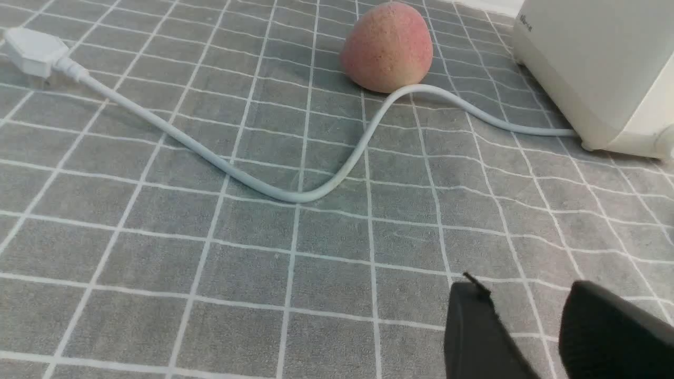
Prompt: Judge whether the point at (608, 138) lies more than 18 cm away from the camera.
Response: Yep.

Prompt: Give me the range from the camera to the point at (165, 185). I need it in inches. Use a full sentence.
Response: The camera is separated from the point at (165, 185) by 11.6 in.

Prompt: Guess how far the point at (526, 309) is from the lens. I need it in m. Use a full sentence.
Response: From where the picture was taken, the point at (526, 309) is about 0.285 m away.

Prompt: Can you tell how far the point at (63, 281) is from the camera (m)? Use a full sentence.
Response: The camera is separated from the point at (63, 281) by 0.234 m.

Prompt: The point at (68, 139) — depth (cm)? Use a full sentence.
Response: The distance from the camera to the point at (68, 139) is 30.4 cm.

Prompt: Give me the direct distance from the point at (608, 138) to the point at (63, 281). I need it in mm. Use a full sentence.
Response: The segment joining the point at (608, 138) and the point at (63, 281) has a length of 419 mm.

